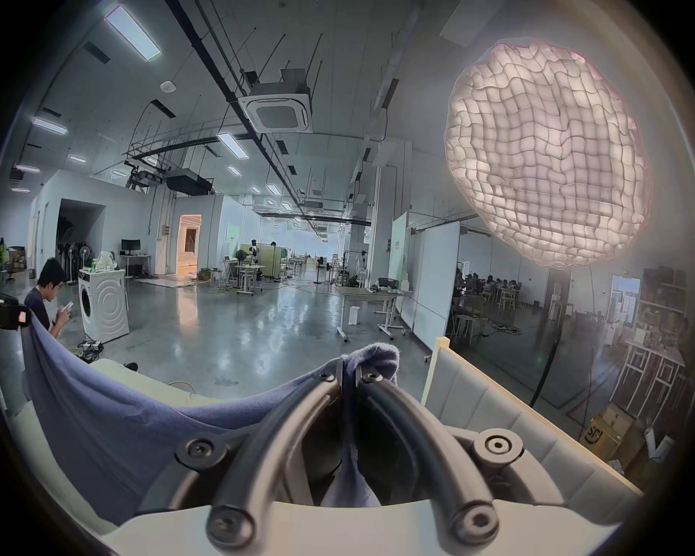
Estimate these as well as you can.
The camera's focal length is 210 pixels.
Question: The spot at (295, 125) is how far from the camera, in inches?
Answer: 106.6 inches

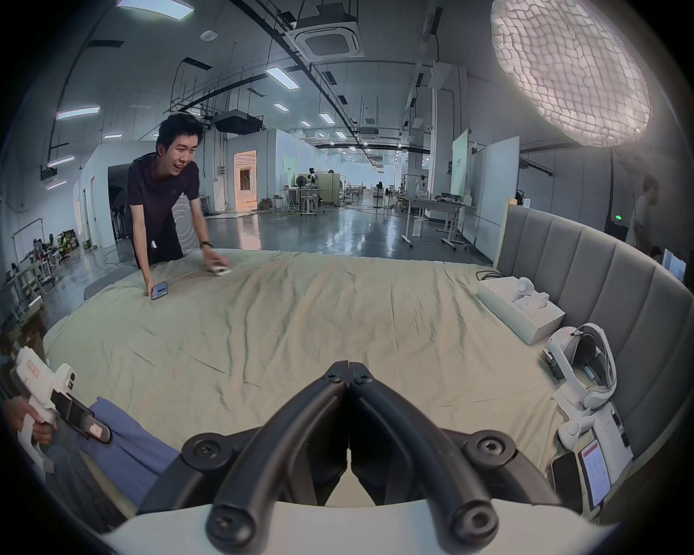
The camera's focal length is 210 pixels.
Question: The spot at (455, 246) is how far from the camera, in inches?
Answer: 121.1 inches

